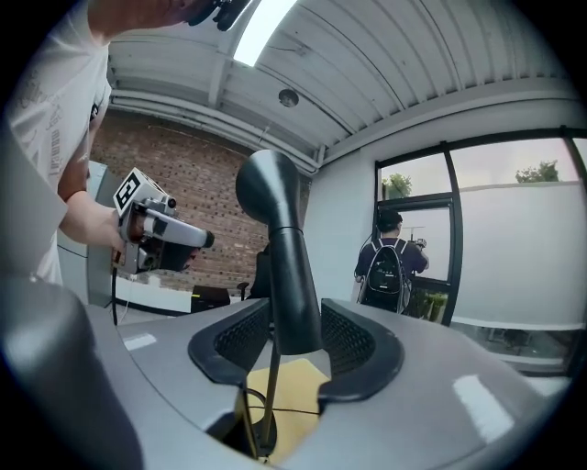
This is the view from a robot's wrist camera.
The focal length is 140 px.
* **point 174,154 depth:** 1.35 metres
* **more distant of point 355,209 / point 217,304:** point 355,209
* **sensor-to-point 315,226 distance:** 2.17 metres
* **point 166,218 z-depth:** 0.15 metres
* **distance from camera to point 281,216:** 0.17 metres
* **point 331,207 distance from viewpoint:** 1.98 metres
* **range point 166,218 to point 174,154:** 2.12 metres
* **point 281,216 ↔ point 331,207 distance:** 1.93 metres
